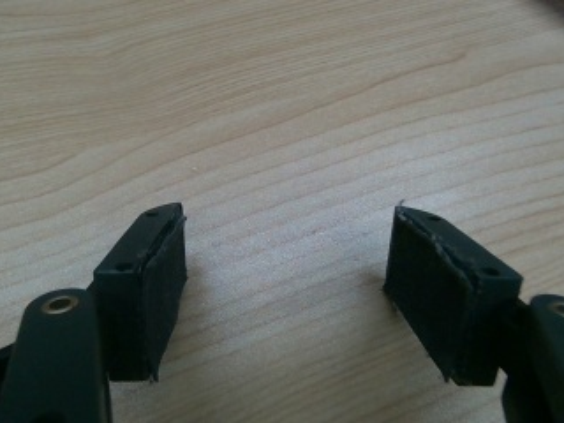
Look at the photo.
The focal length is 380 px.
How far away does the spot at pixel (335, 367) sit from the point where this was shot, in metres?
about 0.097 m
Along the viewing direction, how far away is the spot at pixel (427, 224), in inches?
about 3.3 in
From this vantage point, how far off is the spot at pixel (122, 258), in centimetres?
about 6.6 cm
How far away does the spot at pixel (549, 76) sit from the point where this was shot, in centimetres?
about 16.0 cm
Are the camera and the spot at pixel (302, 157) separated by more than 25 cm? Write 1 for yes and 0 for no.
0
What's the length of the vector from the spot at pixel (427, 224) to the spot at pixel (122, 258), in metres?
about 0.062 m
